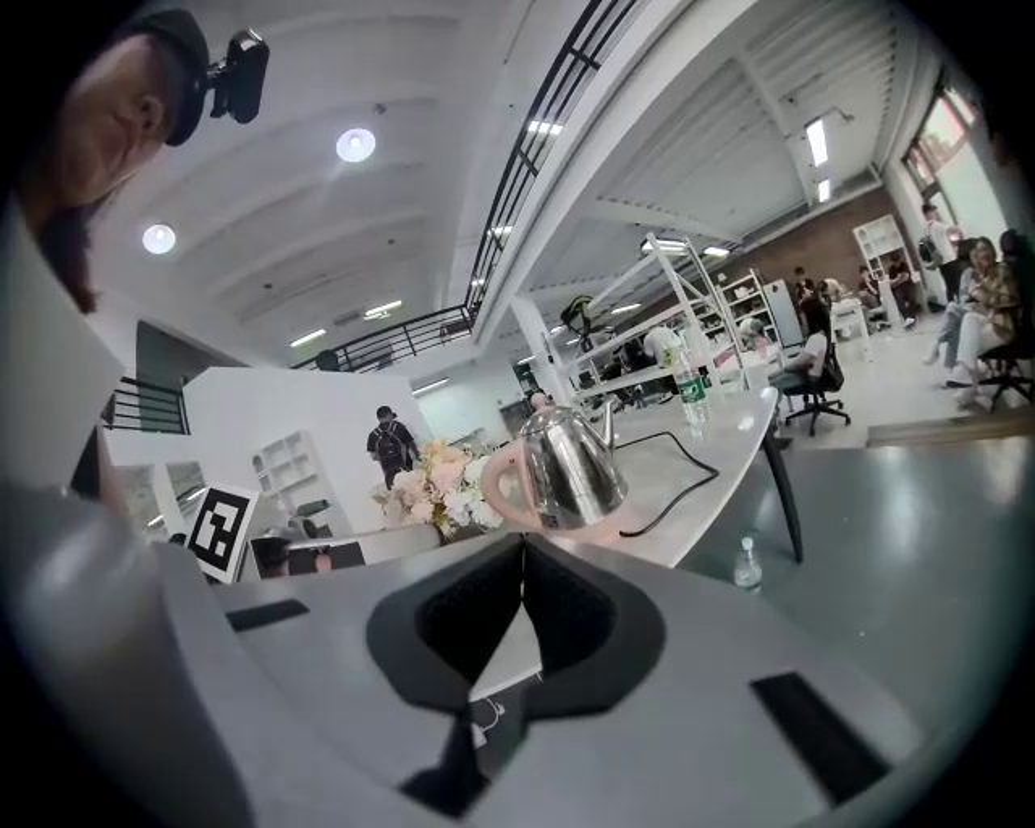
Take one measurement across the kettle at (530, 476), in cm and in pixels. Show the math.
Physical span ≈ 20.2 cm
Edges: (480, 482), (617, 468)
Apparent span = √((617 - 480)² + (482 - 468)²) = 138 px
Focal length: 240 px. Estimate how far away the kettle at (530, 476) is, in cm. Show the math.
Depth = focal length × physical span / apparent span = 240 × 20.2 / 138 = 35.1 cm
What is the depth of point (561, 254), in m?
3.067
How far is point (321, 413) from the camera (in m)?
2.945
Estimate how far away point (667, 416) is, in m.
0.716
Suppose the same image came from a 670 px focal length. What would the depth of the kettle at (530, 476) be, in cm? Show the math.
Depth = focal length × physical span / apparent span = 670 × 20.2 / 138 = 98.1 cm
